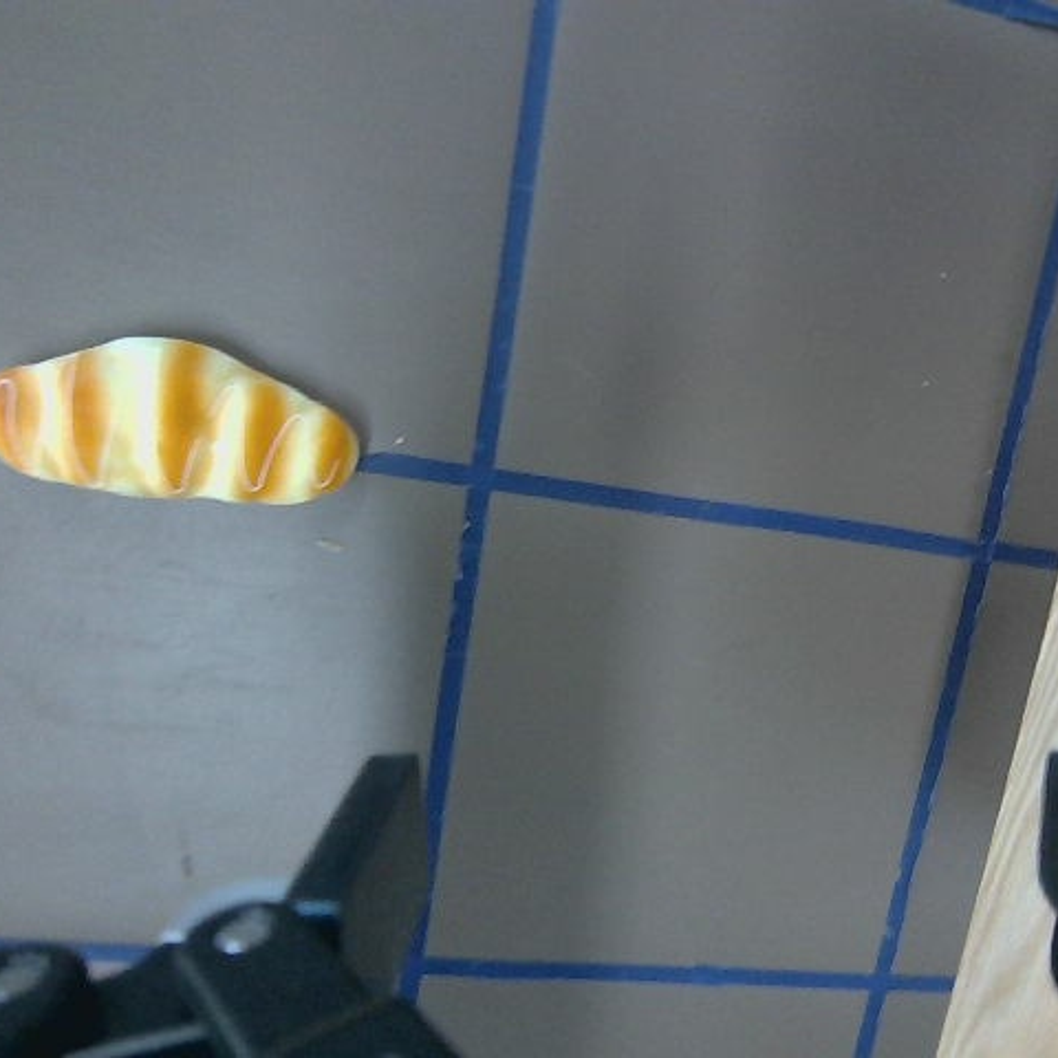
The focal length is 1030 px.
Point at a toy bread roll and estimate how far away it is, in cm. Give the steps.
Position in the image: (133, 417)
Endpoints: (158, 497), (167, 339)
Size in the image = sqrt((167 - 158)^2 + (497 - 339)^2) = 158 px
Physical size: about 5.8 cm
Distance = focal length * physical size / size in the image = 1030 * 5.8 / 158 = 37.8 cm
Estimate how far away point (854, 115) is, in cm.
43.0
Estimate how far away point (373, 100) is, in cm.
39.3
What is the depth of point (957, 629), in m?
0.493
